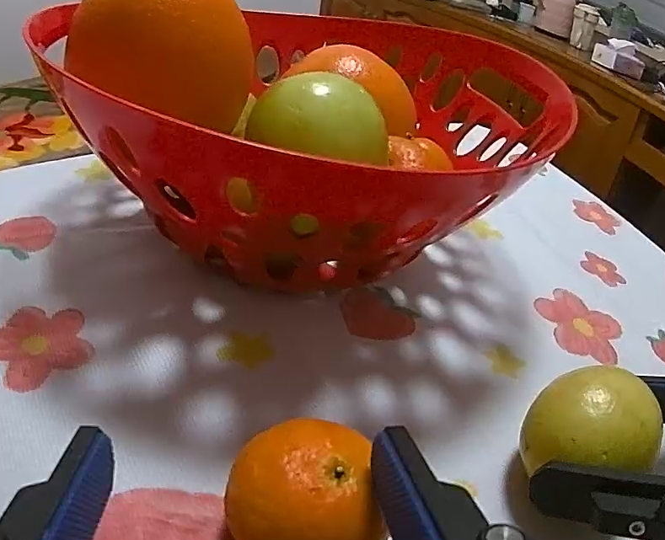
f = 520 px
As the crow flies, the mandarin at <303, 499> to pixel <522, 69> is 238 mm.
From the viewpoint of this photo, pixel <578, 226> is 347 mm away.
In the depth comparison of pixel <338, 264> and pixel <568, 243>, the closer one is pixel <338, 264>.
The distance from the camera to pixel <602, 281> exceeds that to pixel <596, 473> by 163 mm.
